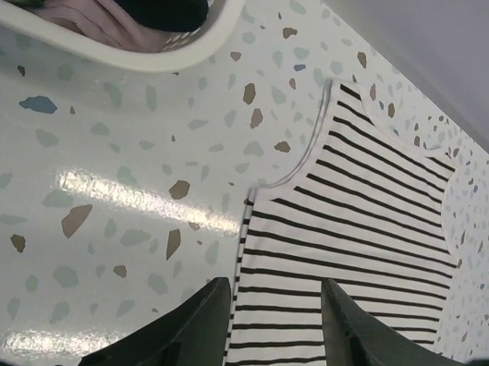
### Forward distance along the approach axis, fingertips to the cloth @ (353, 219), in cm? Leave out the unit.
21.6

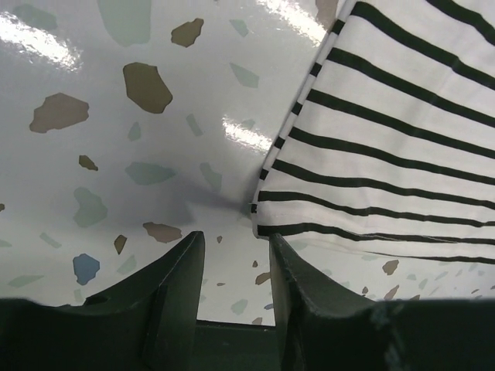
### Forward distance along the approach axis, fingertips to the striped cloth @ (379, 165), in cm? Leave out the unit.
4.8

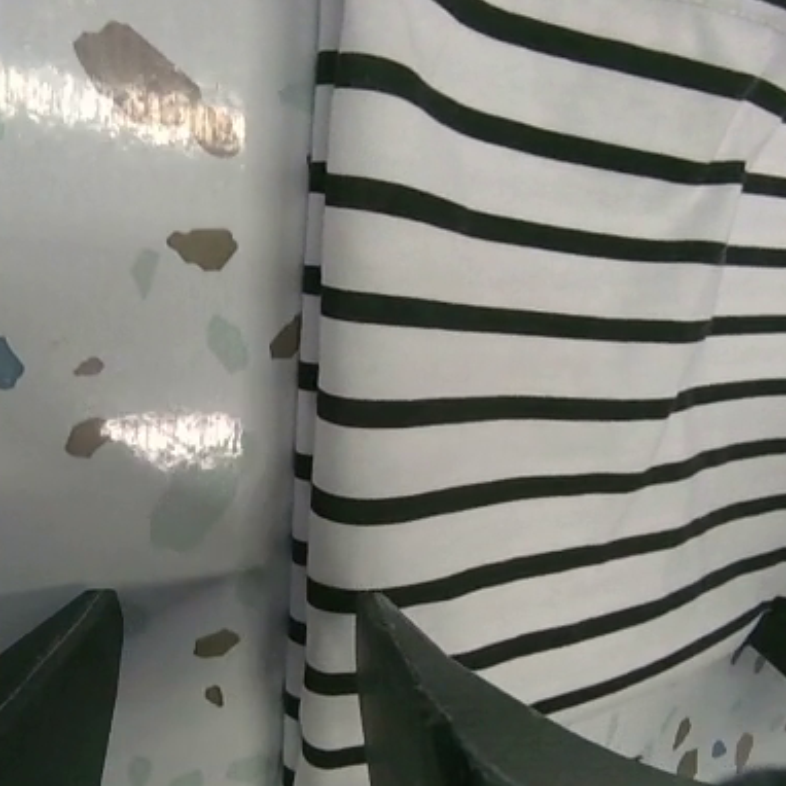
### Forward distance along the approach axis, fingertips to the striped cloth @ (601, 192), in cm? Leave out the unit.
7.8

